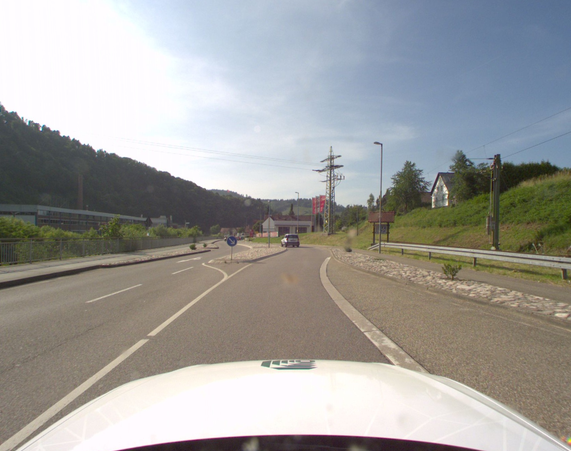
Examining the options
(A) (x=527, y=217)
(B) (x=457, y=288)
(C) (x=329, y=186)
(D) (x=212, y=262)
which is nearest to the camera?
(B) (x=457, y=288)

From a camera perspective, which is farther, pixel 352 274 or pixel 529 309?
pixel 352 274

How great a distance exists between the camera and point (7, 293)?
9.15 metres

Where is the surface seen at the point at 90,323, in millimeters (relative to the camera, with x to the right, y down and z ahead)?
(-3404, 1691, 5680)

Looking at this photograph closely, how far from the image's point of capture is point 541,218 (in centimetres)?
2929

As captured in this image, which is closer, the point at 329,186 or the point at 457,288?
the point at 457,288

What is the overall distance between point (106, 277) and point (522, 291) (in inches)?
523

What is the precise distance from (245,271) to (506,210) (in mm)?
33820

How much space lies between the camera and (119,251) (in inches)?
1058

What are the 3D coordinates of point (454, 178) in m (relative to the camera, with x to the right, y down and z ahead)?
(31.21, -8.45, 61.54)

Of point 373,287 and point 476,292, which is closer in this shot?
point 476,292

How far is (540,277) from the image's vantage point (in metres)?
9.92

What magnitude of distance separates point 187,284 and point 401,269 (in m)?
7.86

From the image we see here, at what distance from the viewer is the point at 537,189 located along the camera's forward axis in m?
34.8

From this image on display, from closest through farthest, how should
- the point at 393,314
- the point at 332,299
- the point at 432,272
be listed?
the point at 393,314
the point at 332,299
the point at 432,272

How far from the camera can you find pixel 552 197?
31048 mm

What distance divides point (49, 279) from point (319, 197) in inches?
2040

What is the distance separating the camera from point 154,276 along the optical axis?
1247 centimetres

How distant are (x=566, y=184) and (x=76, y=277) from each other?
3927cm

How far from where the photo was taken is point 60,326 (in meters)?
5.60

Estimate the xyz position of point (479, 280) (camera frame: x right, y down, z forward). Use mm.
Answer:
(5802, 1617, 9860)

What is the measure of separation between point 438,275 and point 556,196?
93.8 ft

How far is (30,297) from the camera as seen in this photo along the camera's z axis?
8.51 metres
